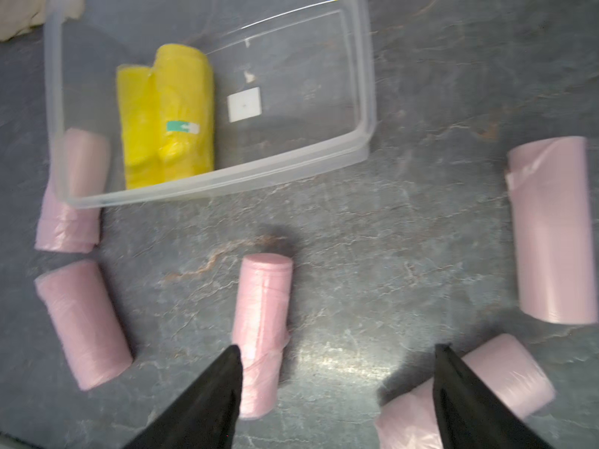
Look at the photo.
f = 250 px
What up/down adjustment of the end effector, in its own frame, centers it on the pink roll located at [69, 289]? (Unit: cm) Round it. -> Down: 11 centimetres.
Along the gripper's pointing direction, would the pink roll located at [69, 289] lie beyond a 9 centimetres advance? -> Yes.
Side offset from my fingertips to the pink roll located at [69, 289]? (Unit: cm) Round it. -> Left: 31 centimetres.
